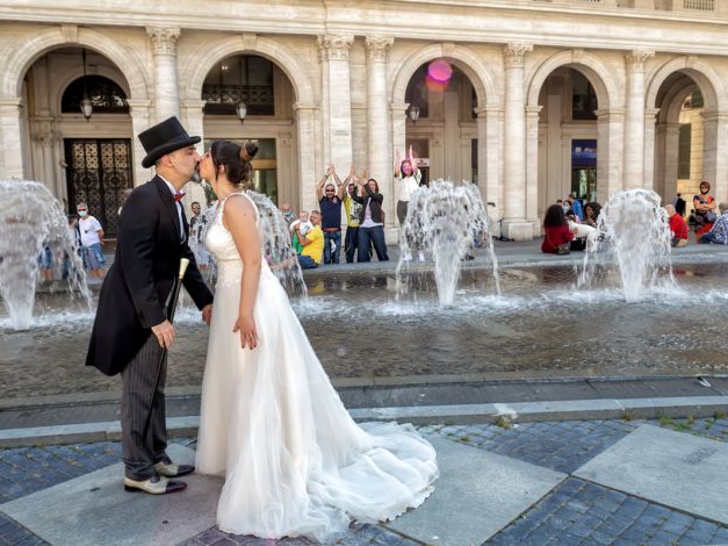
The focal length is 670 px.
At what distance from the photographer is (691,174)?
31.1 metres

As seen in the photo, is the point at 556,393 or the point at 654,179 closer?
the point at 556,393

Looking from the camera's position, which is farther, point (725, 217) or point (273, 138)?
point (273, 138)

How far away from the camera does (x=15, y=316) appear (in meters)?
8.80

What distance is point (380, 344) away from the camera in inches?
293

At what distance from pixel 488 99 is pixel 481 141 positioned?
143cm

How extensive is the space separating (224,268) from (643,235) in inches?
400

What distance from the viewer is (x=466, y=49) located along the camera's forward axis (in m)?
21.3

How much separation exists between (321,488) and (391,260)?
40.1ft

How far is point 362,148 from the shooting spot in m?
20.6

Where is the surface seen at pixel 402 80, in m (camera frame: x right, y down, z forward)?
(1.18, -5.93, 20.72)

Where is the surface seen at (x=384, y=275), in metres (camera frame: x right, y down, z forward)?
(0.42, 0.06, 13.38)

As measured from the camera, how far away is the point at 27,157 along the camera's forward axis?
2076cm

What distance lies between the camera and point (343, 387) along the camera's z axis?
5.58 metres

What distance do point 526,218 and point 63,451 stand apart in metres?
20.0

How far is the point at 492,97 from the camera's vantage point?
21755mm

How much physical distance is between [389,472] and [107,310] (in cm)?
179

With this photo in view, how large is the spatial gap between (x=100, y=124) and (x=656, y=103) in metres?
23.8

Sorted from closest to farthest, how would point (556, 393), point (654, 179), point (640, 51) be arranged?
point (556, 393), point (640, 51), point (654, 179)

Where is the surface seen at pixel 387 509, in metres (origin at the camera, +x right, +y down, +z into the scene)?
(0.12, 1.20, 3.40)

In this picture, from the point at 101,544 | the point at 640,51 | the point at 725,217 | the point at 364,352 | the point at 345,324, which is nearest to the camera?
the point at 101,544

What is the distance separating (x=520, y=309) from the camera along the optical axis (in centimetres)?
943
